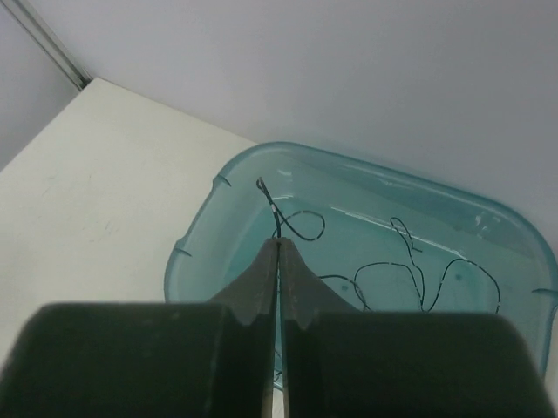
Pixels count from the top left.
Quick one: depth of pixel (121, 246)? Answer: 19.2 in
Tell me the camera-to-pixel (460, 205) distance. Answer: 14.2 in
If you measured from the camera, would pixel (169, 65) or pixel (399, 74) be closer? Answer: Pixel (399, 74)
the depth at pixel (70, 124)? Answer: 24.5 in
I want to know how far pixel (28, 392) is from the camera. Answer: 1.1 in
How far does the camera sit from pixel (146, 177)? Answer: 21.2 in
